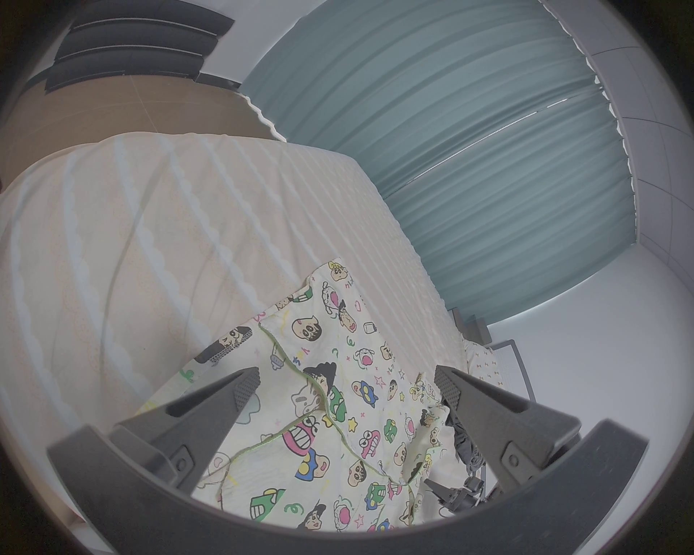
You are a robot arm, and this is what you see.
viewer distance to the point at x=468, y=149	99cm
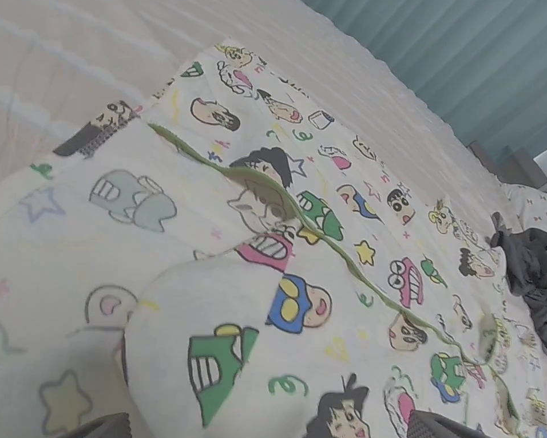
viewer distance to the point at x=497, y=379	25cm
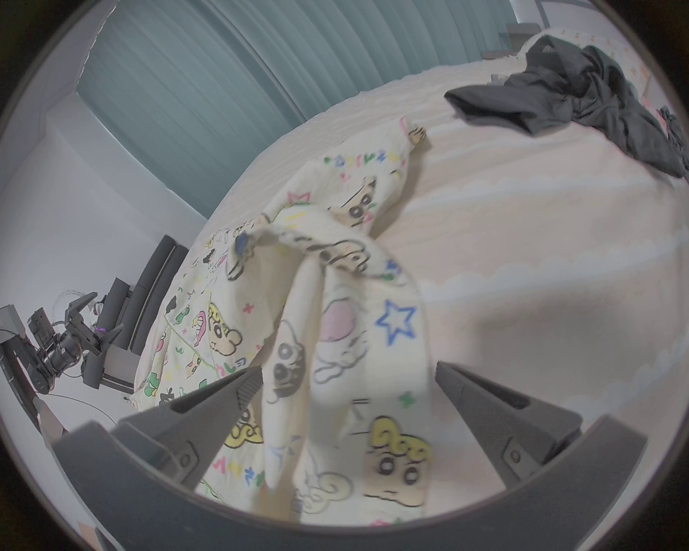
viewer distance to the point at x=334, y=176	14cm
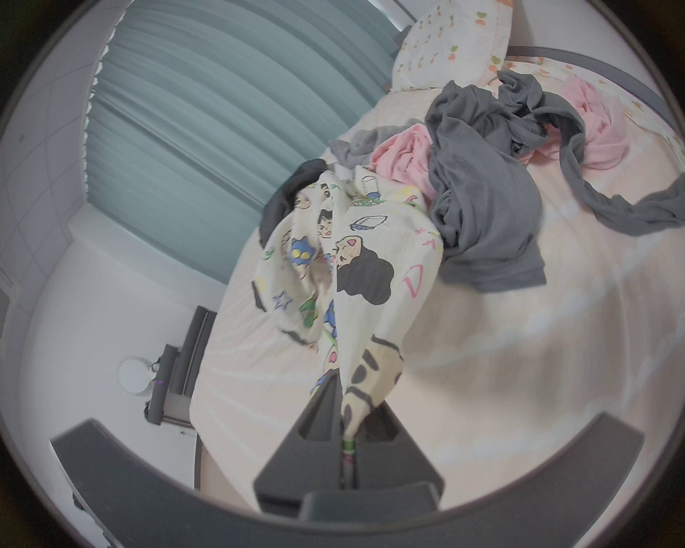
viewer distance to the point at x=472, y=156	10cm
